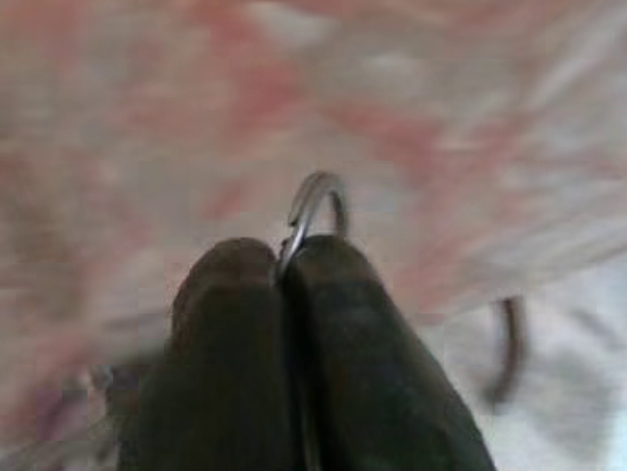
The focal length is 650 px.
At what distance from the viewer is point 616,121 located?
34.6cm

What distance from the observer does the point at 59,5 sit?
14.9cm

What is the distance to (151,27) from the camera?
0.548 feet

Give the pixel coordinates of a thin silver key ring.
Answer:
[315, 198]

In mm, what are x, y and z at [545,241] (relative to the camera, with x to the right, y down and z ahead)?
(155, 4, 459)

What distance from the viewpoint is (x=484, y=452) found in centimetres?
6.4

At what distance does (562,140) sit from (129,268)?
0.731 feet

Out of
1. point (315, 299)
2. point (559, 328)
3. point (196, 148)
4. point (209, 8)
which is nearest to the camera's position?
point (315, 299)

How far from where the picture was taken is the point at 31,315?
245 mm

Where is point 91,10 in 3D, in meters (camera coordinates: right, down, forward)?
(-0.055, -0.056, 0.155)

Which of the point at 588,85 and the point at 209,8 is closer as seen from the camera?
the point at 209,8

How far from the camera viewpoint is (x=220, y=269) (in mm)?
79

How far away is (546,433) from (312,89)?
0.68 metres

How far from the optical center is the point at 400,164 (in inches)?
11.05

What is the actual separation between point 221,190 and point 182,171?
22 millimetres

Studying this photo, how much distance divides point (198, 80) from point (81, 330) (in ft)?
0.46

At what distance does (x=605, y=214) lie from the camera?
0.47 metres

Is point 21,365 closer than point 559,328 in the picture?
Yes
